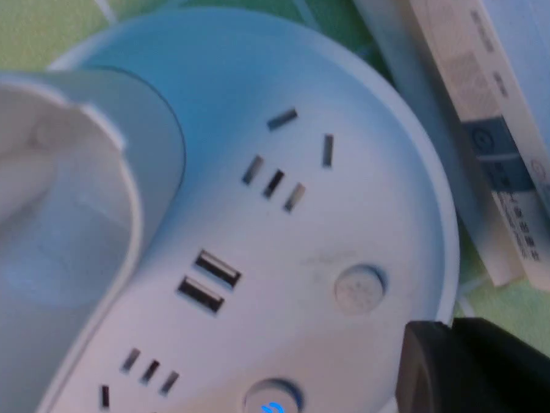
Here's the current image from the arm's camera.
- Would a ruler show the plain round button located at (359, 289) as wider than 3 cm?
1: No
2: Yes
- 1
- How far away does the blue power button located at (271, 411) sit from the point where this was shot?
1: 10 cm
2: 25 cm
3: 15 cm
- 3
- what is distance of the plain round button located at (359, 289) to the camera
1: 9 cm
2: 22 cm
3: 35 cm
4: 14 cm
- 4
